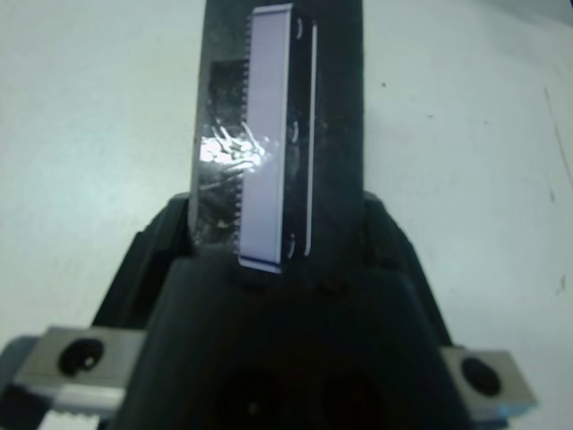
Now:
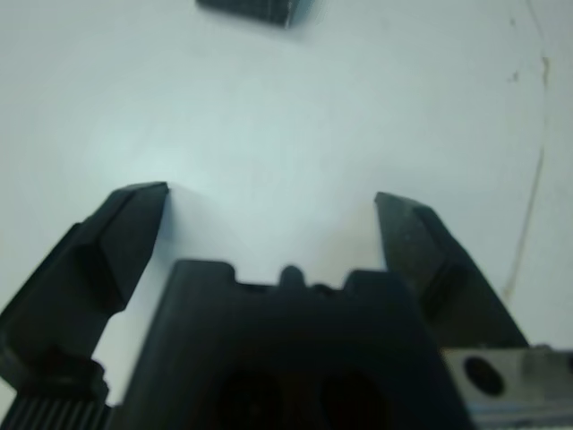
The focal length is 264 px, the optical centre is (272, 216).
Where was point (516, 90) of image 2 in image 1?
[559, 297]
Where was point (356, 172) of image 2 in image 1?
out of view
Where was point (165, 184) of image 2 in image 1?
out of view
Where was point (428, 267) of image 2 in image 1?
on the gripper
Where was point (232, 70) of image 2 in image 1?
hidden
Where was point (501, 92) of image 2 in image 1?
[548, 307]
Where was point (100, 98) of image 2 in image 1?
out of view
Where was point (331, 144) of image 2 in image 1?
out of view
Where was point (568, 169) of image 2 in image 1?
out of view
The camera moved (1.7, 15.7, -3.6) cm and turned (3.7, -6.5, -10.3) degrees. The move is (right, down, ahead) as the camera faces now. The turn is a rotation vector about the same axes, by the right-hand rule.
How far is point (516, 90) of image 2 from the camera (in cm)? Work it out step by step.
In image 1: (559, 297)
Lens distortion: too large to triangulate
Depth ≈ 15.2 cm
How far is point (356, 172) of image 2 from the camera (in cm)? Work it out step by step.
In image 1: out of view, so can't triangulate
Depth ≈ 12.5 cm
